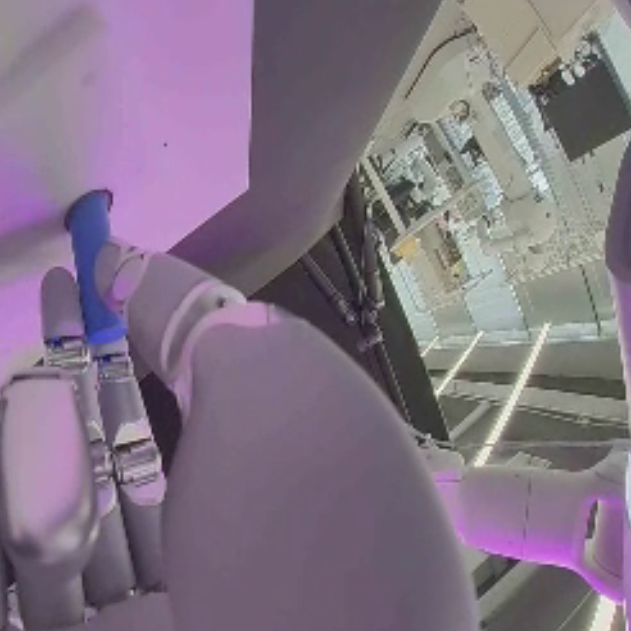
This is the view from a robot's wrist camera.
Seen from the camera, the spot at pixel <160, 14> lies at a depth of 0.081 m.
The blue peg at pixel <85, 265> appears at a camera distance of 0.108 m.
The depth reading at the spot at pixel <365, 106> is 0.259 m.
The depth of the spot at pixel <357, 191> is 0.641 m.
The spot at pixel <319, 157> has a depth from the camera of 0.288 m.
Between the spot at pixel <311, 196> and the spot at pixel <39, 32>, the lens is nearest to the spot at pixel <39, 32>.
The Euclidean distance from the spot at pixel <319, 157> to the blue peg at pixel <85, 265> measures 0.219 m.
